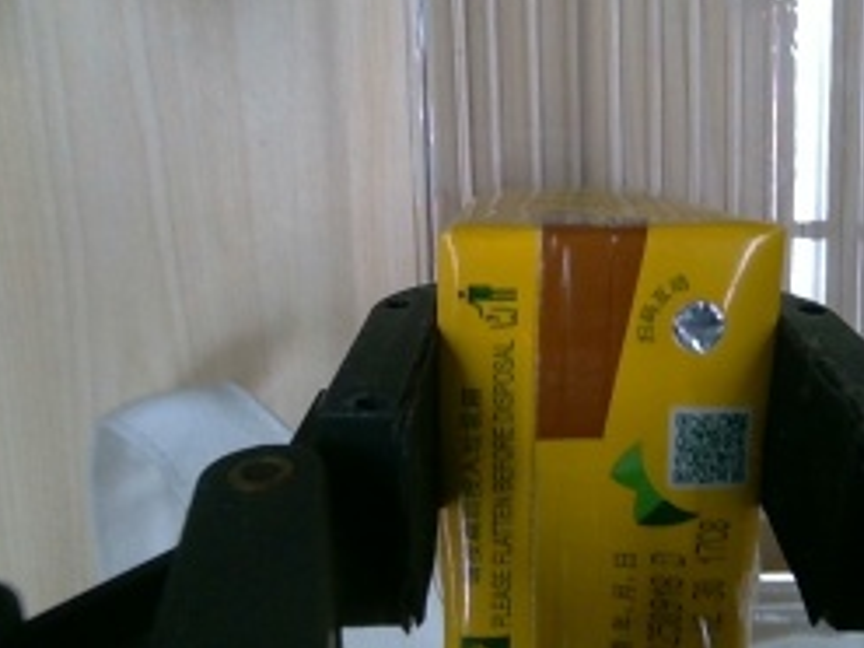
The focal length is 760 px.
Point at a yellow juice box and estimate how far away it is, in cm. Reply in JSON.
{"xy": [606, 292], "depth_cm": 8.2}
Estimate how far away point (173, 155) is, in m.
0.20
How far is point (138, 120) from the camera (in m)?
0.20
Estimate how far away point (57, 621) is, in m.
0.06
